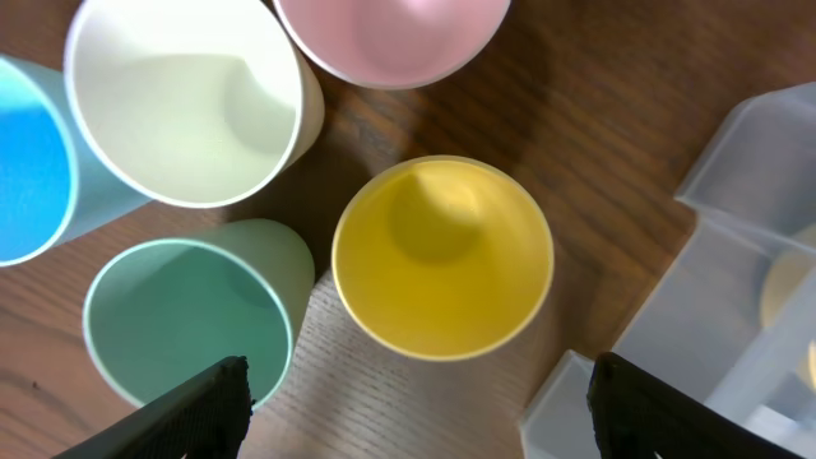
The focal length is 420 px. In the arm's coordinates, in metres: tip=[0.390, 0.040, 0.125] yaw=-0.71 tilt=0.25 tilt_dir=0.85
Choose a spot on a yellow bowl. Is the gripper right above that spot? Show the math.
Yellow bowl: at (443, 260)
Where the gripper would land: (408, 241)
Offset right in the image ~ 0.019 m
Offset up in the image ~ -0.011 m
Image right, in the arm's axes = (cos(yaw), sin(yaw)) = (cos(-0.71), sin(-0.71)) = (0.758, -0.652)
Image up, in the arm's axes = (-sin(yaw), cos(yaw)) = (0.652, 0.758)
Move = offset right * image right + offset up * image up = 0.019 * (0.758, -0.652) + (-0.011) * (0.652, 0.758) = (0.007, -0.021) m
Target = tip + move = (0.390, 0.040) + (0.007, -0.021) = (0.397, 0.019) m
Length of the move = sqrt(0.007**2 + (-0.021)**2) = 0.022 m
Lined up (within 0.02 m)? 0.022 >= 0.02, so no
